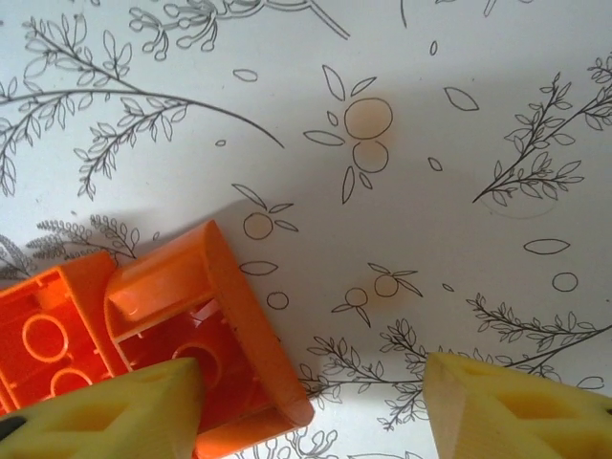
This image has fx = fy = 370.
Operator: Camera-to-surface at (85, 408) range? Measure in inches.
Robot: Looks like 2.7 inches.
Operator: Let me know the depth of the red-orange brick at (201, 335). Measure in inches.
Robot: Somewhere near 3.8 inches.
Operator: I want to know how far the surface at (85, 408) is from the red-orange brick at (201, 335). Measure in inches.
Robot: About 1.2 inches apart.
Operator: Tell me how far into the scene the surface at (142, 353) sits, measured from the camera. Measure in inches.
Robot: Around 3.8 inches.
Operator: How far away from the viewer does the surface at (167, 415) sit? Measure in inches.
Robot: Maybe 2.9 inches.
Operator: Report the depth value at the surface at (420, 43). Measure in inches.
Robot: Maybe 3.8 inches.
